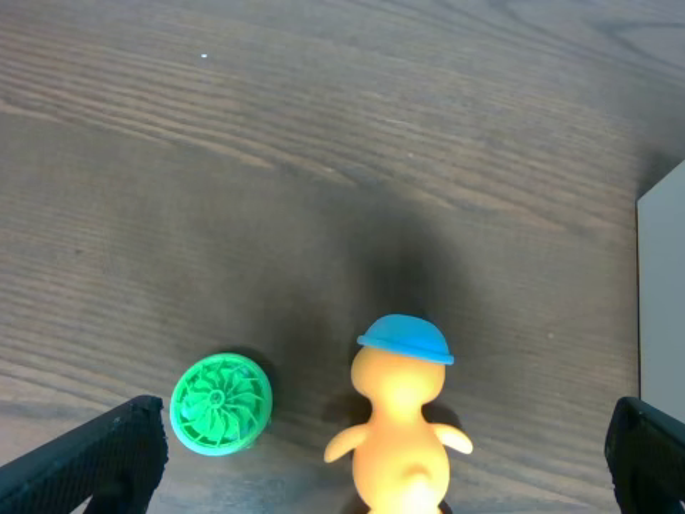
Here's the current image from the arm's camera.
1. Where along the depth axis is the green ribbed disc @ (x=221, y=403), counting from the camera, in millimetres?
Approximately 247 mm
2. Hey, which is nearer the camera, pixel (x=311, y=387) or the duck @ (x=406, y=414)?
The duck @ (x=406, y=414)
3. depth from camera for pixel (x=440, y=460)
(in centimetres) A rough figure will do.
Approximately 22 cm
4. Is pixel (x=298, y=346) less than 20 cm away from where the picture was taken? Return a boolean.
False
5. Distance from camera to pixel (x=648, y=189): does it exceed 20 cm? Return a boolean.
True
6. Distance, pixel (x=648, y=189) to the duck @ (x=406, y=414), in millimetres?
Approximately 280 mm
